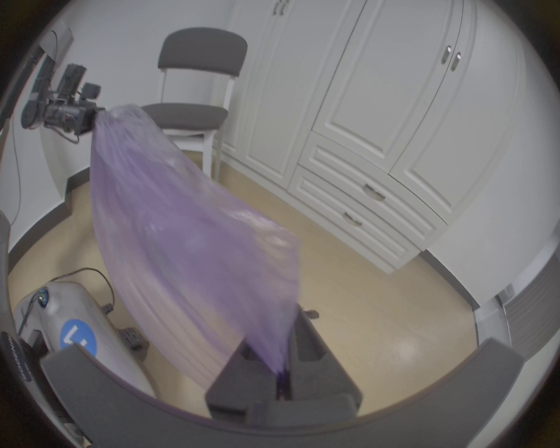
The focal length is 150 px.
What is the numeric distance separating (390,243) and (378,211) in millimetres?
198

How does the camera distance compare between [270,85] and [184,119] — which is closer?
[184,119]

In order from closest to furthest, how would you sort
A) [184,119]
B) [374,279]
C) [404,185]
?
[184,119] < [404,185] < [374,279]

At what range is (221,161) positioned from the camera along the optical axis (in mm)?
1063

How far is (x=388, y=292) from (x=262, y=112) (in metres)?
1.210

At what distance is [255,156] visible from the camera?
0.883 meters

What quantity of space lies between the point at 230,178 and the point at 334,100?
2.448ft

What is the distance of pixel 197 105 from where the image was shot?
49.0 centimetres

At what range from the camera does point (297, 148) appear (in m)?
0.719

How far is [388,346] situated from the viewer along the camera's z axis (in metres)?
0.465

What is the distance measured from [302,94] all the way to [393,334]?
1198mm

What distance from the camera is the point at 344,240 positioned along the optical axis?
843 millimetres

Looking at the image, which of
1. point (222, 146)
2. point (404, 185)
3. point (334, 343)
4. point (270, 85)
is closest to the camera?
point (334, 343)

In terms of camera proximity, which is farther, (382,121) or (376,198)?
(376,198)

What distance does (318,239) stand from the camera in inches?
31.59

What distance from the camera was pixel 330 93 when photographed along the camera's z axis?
1.654 ft

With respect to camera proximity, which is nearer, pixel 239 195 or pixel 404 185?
pixel 404 185

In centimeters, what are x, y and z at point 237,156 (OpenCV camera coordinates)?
(-29.2, -46.0, 95.8)

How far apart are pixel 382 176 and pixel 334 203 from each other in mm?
274

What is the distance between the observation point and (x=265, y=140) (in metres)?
0.790

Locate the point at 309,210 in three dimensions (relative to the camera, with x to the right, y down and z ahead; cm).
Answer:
(17.3, -8.3, 87.8)

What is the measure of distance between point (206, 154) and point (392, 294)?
1081 millimetres

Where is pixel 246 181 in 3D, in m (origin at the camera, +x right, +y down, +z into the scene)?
(-0.227, -0.283, 0.976)
